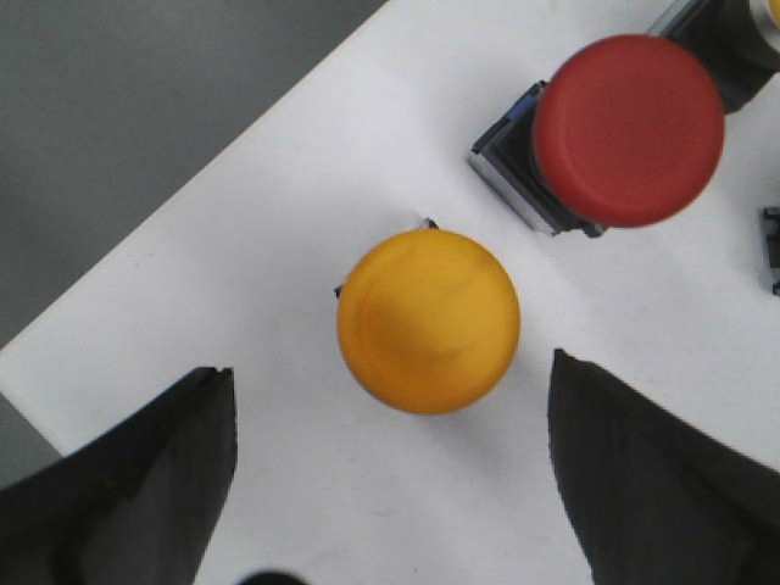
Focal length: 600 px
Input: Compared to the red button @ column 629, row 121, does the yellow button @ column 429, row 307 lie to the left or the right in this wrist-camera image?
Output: left
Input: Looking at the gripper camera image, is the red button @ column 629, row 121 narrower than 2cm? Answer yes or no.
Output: No.
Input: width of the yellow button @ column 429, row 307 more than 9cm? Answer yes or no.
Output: No.
